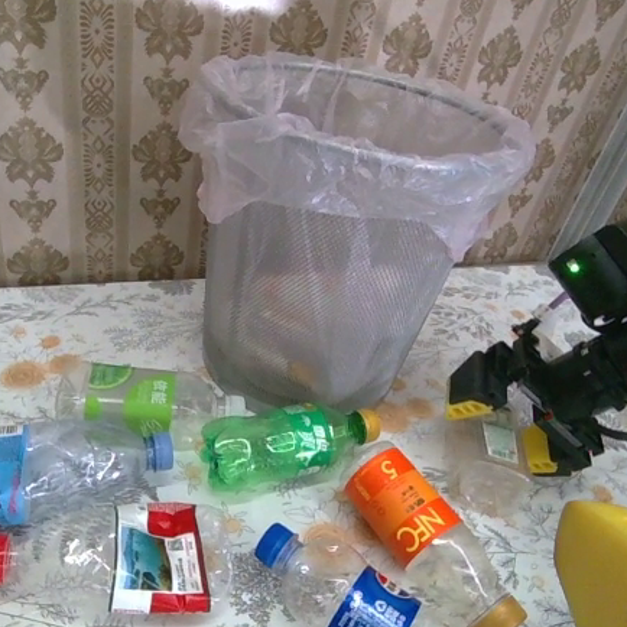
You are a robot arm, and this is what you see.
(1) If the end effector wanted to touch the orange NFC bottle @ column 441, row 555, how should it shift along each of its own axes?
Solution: Right by 12.9 cm, then down by 24.9 cm, then forward by 22.1 cm.
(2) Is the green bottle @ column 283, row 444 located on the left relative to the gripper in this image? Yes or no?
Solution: No.
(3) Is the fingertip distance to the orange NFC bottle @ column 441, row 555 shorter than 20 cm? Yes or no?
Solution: No.
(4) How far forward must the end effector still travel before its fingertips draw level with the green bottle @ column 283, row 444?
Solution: 30.1 cm.
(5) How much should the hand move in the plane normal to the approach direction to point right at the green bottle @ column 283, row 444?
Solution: Right by 1.8 cm, then down by 21.2 cm.
